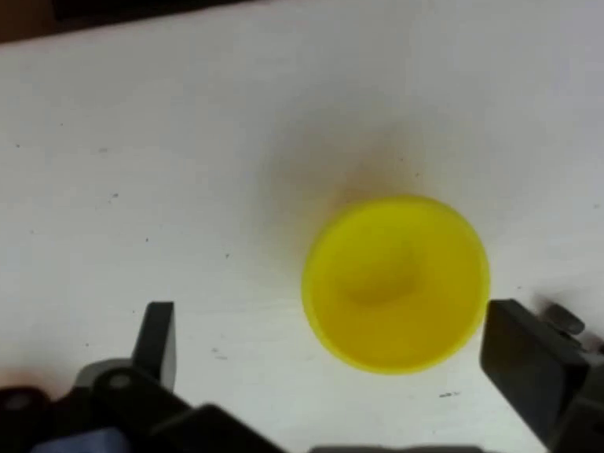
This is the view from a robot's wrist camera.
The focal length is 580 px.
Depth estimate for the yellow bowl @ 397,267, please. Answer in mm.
207 mm
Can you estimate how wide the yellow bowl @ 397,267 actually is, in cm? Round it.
6 cm
